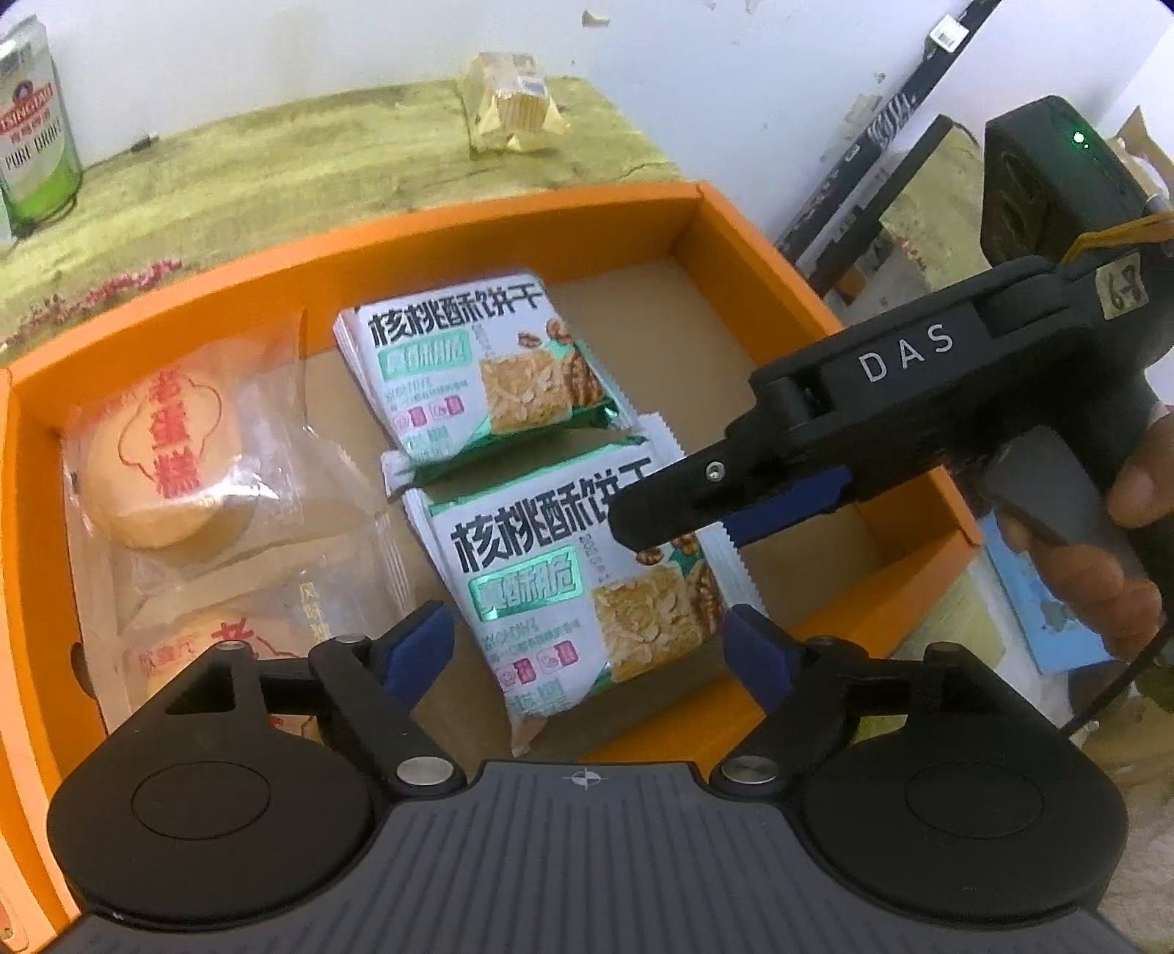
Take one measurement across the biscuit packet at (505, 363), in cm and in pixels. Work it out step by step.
Real size ≈ 8.7 cm
Edges: (368, 402), (580, 342)
Size in pixels = √((580 - 368)² + (402 - 342)²) = 220 px
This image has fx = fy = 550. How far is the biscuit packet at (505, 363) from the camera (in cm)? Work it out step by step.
Distance from the camera = focal length · real size / size in pixels = 550 · 8.7 / 220 = 21.8 cm
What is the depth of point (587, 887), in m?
0.043
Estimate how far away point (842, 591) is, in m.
0.240
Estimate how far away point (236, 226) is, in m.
0.252
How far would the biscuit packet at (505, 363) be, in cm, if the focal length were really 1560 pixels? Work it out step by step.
Distance from the camera = focal length · real size / size in pixels = 1560 · 8.7 / 220 = 61.7 cm
